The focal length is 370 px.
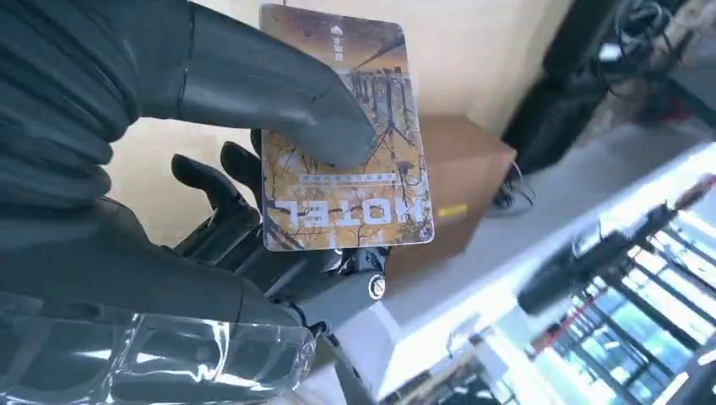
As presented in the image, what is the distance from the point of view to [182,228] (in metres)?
0.443

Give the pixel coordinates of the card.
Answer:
(346,193)

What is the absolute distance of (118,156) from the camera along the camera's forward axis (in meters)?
0.341

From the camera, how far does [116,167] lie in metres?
0.347
